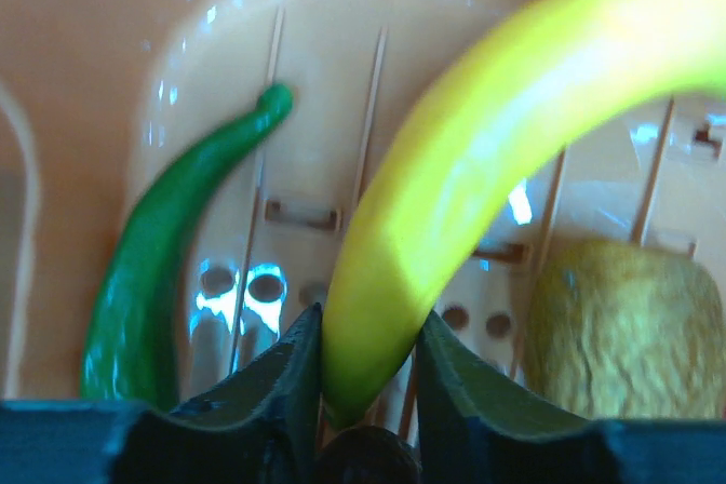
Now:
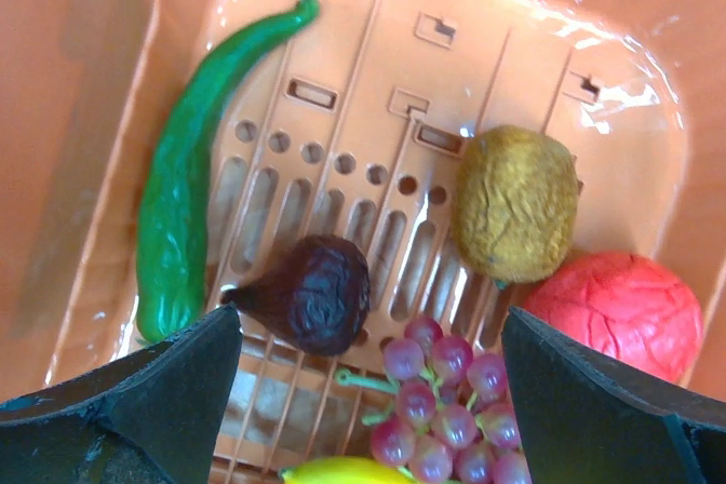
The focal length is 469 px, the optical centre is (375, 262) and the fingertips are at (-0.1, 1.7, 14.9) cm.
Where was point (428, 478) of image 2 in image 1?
out of view
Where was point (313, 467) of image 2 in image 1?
out of view
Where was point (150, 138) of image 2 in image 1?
[72, 342]
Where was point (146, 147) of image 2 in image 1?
[67, 357]
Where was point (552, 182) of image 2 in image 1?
[695, 337]
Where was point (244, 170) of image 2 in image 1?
[224, 335]
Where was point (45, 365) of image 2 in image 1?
out of view
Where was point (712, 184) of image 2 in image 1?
out of view
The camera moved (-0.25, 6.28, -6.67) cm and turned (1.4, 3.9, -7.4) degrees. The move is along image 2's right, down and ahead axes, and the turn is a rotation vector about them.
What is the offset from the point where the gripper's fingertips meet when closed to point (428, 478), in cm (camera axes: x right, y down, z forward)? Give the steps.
In image 1: out of view, so can't triangulate
Depth by eye ≈ 18.9 cm
Right of the camera = (x - centre x) × depth / focal length = (428 - 375) × 18.9 / 469 = 2.1 cm
Down from the camera = (y - centre y) × depth / focal length = (478 - 262) × 18.9 / 469 = 8.7 cm
Offset = (right, down, depth) - fingertips = (2.1, 8.7, 18.9) - (-0.1, 1.7, 14.9) = (2.2, 7.0, 4.0) cm
Would closing now pinch that exact spot? no
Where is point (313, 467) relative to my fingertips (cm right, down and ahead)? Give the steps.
In image 1: out of view, so can't triangulate
Depth by eye ≈ 19.4 cm
Right of the camera = (x - centre x) × depth / focal length = (313 - 375) × 19.4 / 469 = -2.6 cm
Down from the camera = (y - centre y) × depth / focal length = (467 - 262) × 19.4 / 469 = 8.5 cm
Offset = (right, down, depth) - fingertips = (-2.6, 8.5, 19.4) - (-0.1, 1.7, 14.9) = (-2.5, 6.8, 4.5) cm
Would closing now pinch that exact spot? no
